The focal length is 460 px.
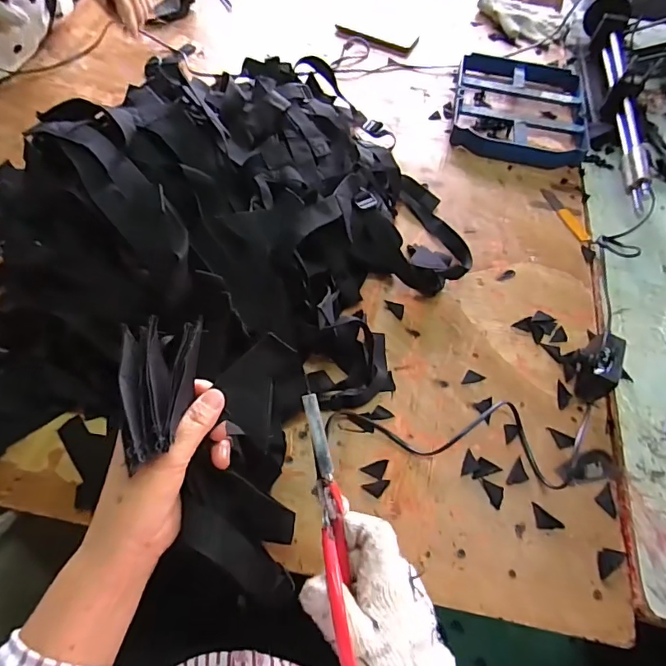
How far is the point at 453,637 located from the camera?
3.383 feet

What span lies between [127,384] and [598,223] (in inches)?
25.99

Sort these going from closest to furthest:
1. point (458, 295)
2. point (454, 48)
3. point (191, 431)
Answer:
point (191, 431) → point (458, 295) → point (454, 48)

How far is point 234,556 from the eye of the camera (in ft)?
1.085

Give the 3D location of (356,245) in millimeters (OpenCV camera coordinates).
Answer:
(30, -109, 572)

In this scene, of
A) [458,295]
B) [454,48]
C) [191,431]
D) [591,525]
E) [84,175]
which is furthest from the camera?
[454,48]

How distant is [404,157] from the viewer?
0.721m

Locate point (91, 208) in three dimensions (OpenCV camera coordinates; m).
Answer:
(-0.225, -0.116, 0.429)

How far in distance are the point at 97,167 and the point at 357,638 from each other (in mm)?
444

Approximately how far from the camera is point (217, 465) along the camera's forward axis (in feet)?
1.111

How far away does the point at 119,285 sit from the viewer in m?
0.452

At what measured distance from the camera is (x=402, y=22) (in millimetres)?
923

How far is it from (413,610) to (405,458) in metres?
0.187

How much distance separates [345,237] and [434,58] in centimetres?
56.4

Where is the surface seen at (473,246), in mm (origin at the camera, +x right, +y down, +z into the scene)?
(198, -122, 641)

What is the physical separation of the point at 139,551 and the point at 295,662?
0.215 m

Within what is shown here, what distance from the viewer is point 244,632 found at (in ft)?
1.430

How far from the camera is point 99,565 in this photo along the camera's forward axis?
0.289 meters

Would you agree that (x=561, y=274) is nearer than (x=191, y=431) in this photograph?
No

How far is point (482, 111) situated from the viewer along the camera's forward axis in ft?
2.473

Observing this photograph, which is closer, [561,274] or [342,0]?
[561,274]

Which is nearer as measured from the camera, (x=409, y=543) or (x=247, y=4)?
(x=409, y=543)

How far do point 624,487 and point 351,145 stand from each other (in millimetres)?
519
